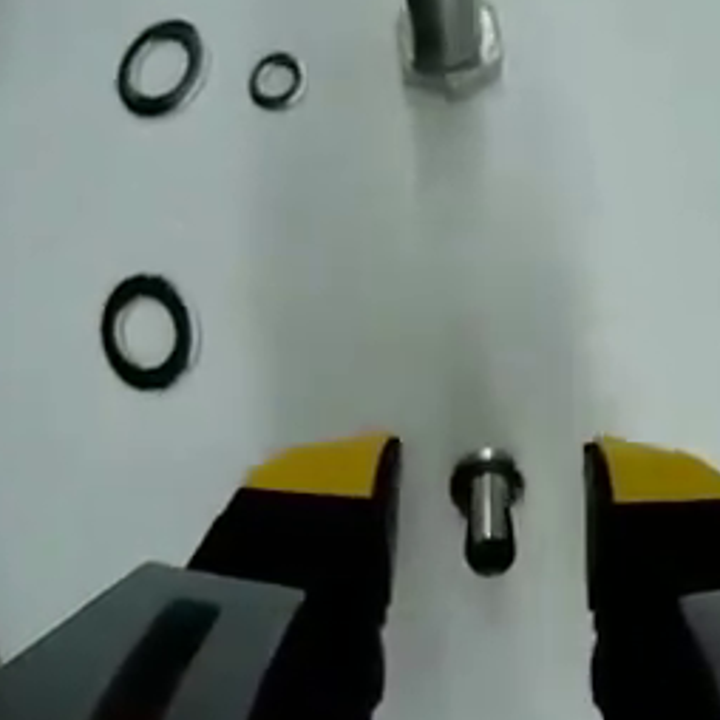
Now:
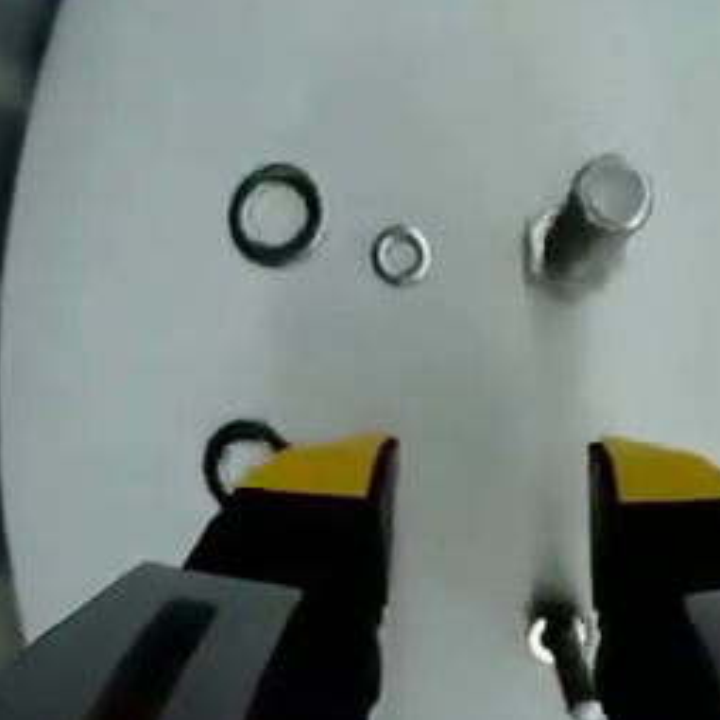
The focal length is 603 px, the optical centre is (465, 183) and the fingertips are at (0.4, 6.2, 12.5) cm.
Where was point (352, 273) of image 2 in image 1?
[233, 106]
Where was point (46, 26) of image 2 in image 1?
out of view
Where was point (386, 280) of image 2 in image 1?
[264, 106]
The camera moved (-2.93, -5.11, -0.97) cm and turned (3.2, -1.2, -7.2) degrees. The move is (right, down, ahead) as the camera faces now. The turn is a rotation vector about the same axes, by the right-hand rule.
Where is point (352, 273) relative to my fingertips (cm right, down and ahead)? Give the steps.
Same point in image 1: (233, 106)
Lens distortion: small
Corrected for the turn = (233, 106) rotated by (-3.2, 1.2, 7.2) degrees = (258, 113)
Disparity in y = 113 − 273 = -160 px
Pixels from centre = 113 − 183 = -70 px
Depth = (focal length × move down − pixels from centre × move ahead) / disparity = (603 × (-5.11) − (-70) × (-0.97)) / (-160) = (-3081.33 − 67.9) / (-160) = -3149.23 / (-160) = 19.7 cm
Right of the camera = (x − centre x) × depth / focal length = (352 − 465) × 19.7 / 603 = -3.7 cm
Down from the camera = (y − centre y) × depth / focal length = (273 − 183) × 19.7 / 603 = 2.9 cm
From the fingertips = (right, down, depth) − fingertips = (-3.7, 2.9, 19.7) − (0.4, 6.2, 12.5) = (-4.1, -3.3, 7.2) cm
Between the fingers? no
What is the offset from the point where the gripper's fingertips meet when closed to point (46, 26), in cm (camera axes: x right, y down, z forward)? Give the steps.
Same point in image 1: out of view, so can't triangulate
Depth by eye ≈ 23.0 cm
Right of the camera ≈ -20.0 cm
Down from the camera ≈ -7.5 cm
From the fingertips = (right, down, depth) − fingertips = (-20.0, -7.5, 23.0) − (0.4, 6.2, 12.5) = (-20.4, -13.7, 10.5) cm
Between the fingers? no
